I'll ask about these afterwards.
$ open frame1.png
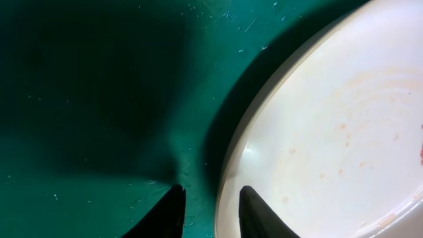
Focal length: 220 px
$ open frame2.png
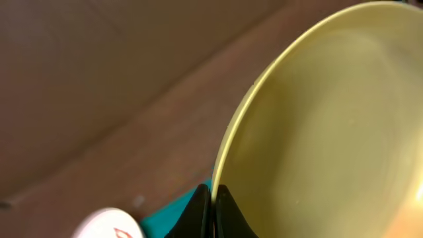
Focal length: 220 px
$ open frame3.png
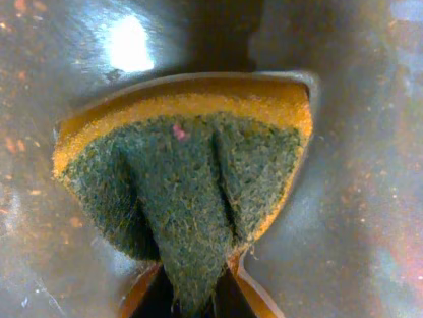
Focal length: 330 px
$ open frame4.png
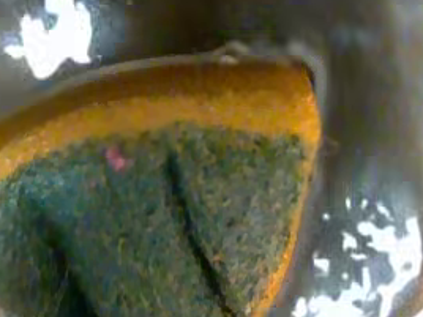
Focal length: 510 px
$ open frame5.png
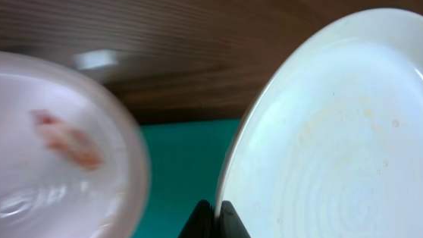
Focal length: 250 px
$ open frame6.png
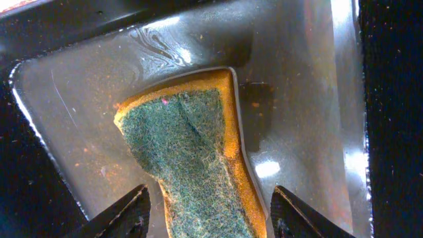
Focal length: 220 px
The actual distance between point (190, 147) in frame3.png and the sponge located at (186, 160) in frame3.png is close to 3 mm.
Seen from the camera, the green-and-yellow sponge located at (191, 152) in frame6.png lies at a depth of 91 mm.
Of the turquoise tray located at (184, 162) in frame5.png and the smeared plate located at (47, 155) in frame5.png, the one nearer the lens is the smeared plate.
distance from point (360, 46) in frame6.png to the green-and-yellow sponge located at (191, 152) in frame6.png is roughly 90 mm
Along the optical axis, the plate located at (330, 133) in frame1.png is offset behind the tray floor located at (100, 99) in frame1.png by 31 mm.
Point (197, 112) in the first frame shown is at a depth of 90 mm.
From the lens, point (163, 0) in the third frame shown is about 67 mm away.
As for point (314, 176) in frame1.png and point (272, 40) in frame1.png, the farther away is point (314, 176) in frame1.png.
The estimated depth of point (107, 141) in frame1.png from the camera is 86 mm.
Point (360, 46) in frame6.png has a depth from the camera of 97 mm.
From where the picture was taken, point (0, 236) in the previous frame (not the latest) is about 174 mm away.
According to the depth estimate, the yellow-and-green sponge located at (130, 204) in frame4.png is 79 mm from the camera.
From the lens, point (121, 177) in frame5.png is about 213 mm away.
